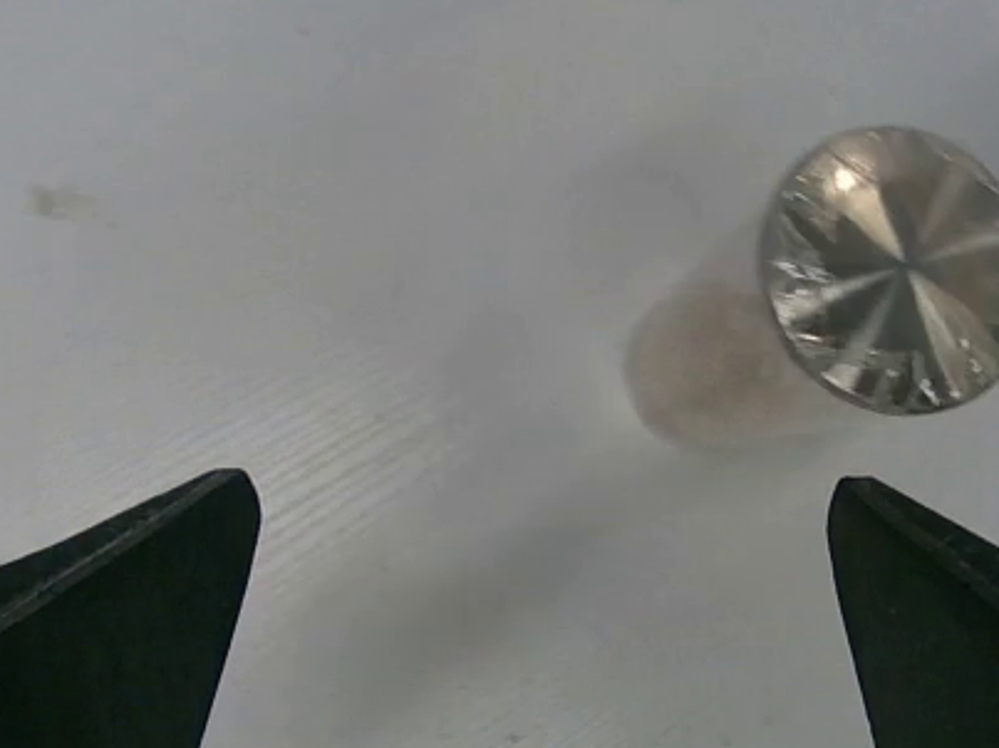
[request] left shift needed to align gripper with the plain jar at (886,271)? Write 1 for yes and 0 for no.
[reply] 0
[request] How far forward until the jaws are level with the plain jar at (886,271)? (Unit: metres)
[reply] 0.077
